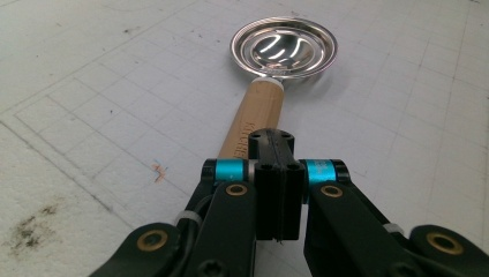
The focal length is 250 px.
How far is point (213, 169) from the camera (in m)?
0.078
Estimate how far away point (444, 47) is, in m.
0.206
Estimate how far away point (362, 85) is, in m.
0.173
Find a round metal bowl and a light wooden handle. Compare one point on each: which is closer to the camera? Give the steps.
Round metal bowl: pixel (284, 47), depth ≈ 19.1 cm
Light wooden handle: pixel (257, 117), depth ≈ 11.9 cm
Compare the depths: 11.9 < 19.1
Closer: light wooden handle
